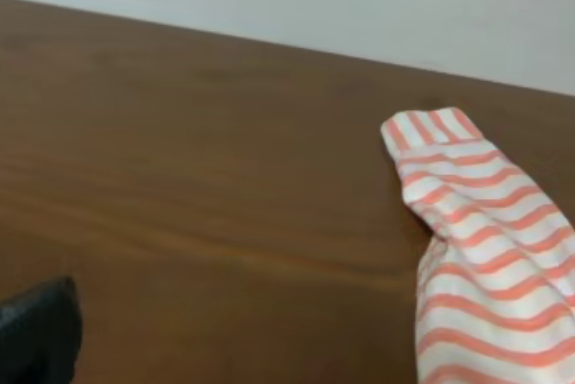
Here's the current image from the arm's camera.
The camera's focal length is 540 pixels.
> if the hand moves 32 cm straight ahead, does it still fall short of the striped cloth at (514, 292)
no
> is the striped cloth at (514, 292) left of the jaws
no
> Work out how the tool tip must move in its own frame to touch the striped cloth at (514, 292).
right by 10.2 cm, then down by 15.1 cm, then forward by 17.9 cm
